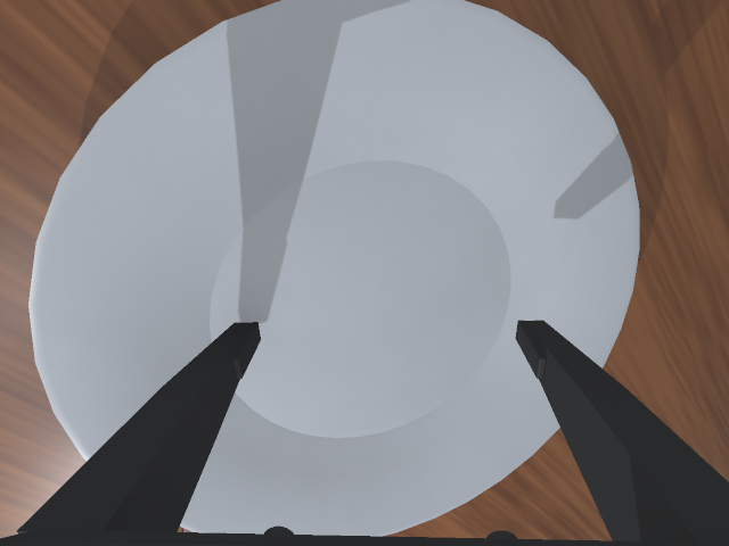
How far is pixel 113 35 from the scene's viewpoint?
11.9 centimetres

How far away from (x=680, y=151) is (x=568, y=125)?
84 millimetres

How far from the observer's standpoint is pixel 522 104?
0.14 m

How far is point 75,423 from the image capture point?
13.8 centimetres

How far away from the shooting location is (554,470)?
0.26 meters

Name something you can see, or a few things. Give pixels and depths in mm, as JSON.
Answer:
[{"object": "plate", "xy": [342, 254], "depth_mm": 160}]

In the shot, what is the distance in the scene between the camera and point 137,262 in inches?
5.20

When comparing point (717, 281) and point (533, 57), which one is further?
point (717, 281)

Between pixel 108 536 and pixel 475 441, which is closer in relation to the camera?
pixel 108 536

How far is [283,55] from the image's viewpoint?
11.5cm

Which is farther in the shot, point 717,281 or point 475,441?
point 717,281

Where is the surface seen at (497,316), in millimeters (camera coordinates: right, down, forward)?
(63, 21, 193)

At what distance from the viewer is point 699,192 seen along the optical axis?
20.1 centimetres

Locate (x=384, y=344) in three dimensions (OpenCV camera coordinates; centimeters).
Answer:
(0.9, 3.2, 18.2)

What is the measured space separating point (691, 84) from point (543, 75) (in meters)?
0.09

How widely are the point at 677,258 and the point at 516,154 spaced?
0.424ft

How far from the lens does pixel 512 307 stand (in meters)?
0.19

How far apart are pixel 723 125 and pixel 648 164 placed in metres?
0.04
